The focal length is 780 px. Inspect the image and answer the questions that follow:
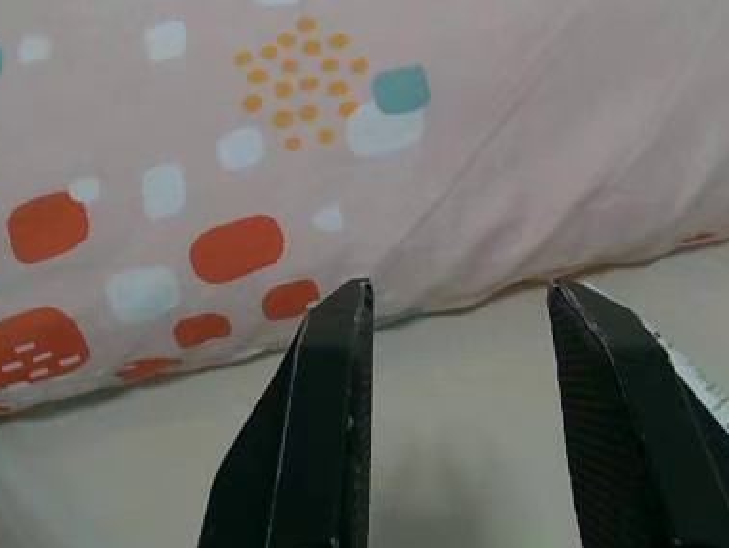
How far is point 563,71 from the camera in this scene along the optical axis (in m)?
0.339

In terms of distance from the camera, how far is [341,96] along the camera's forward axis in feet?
1.063

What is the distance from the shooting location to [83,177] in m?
0.310

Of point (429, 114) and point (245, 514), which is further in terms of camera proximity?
point (429, 114)

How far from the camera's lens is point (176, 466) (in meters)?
0.351

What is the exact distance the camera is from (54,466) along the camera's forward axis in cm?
35.6

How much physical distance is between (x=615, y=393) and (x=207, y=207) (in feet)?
0.826

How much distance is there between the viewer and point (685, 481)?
0.072m

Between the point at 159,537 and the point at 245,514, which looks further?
the point at 159,537

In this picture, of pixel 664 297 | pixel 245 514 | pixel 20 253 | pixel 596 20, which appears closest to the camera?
pixel 245 514

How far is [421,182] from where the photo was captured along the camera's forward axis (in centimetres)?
32.9

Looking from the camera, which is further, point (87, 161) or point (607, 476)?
point (87, 161)

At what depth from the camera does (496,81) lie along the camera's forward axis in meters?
0.333

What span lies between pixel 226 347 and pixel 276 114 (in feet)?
0.340

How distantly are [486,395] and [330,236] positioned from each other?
4.26 inches

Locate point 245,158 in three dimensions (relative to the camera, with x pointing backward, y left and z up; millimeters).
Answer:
(-317, 48, 48)

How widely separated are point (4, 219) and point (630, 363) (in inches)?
11.03

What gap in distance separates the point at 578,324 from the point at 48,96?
27.5 cm

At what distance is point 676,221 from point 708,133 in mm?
44

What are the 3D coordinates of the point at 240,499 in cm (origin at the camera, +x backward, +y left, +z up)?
(-7.4, 1.1, -2.1)

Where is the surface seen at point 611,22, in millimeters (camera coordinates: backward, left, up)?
(-345, -113, 116)

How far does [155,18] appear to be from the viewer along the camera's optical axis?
32.4 centimetres

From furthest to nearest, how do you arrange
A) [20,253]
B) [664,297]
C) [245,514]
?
[664,297]
[20,253]
[245,514]
